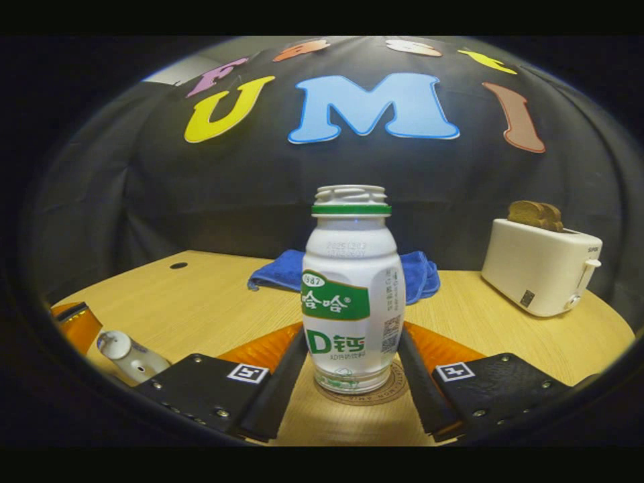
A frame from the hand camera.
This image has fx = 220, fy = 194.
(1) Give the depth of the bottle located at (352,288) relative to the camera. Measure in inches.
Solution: Roughly 4.0 in from the viewpoint.
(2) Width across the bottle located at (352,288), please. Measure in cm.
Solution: Something like 5.6 cm.
